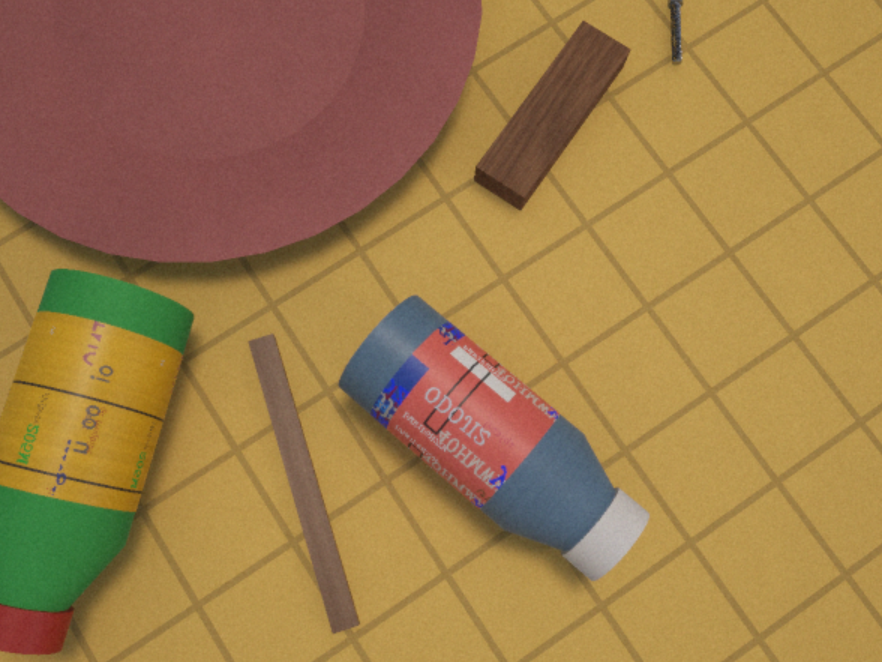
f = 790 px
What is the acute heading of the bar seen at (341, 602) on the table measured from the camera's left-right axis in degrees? 72
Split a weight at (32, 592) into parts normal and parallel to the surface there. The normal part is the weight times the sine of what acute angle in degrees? 53
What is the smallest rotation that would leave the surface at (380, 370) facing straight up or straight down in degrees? 27
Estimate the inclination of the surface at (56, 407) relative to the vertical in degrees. 87
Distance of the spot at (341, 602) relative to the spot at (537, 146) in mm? 185
